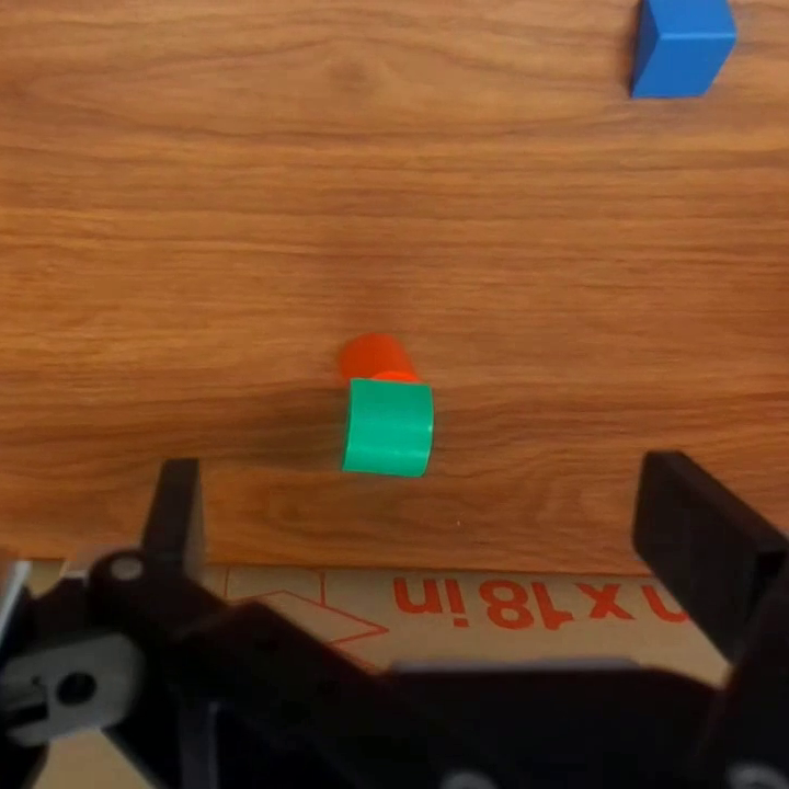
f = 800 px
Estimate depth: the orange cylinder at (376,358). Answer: 12.8 inches
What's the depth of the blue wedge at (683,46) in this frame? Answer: 11.8 inches
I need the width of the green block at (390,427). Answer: 1.1 inches
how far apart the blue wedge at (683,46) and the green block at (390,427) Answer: 7.2 inches
